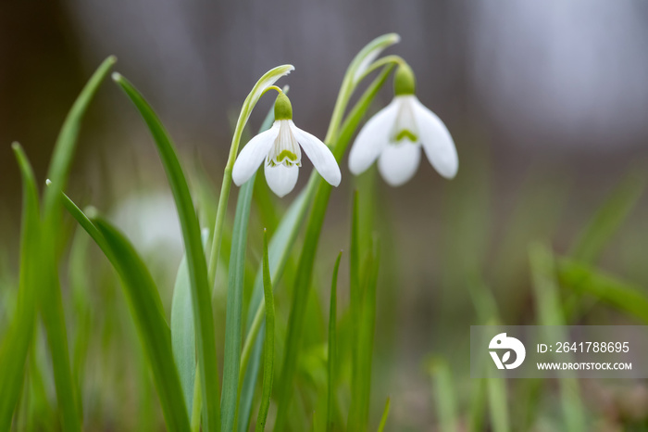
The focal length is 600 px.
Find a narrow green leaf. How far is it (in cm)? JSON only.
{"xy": [355, 300], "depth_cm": 14.9}
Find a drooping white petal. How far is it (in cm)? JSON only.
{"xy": [436, 141], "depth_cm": 15.3}
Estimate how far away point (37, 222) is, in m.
0.12
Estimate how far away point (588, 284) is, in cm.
20.8
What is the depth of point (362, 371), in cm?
14.6
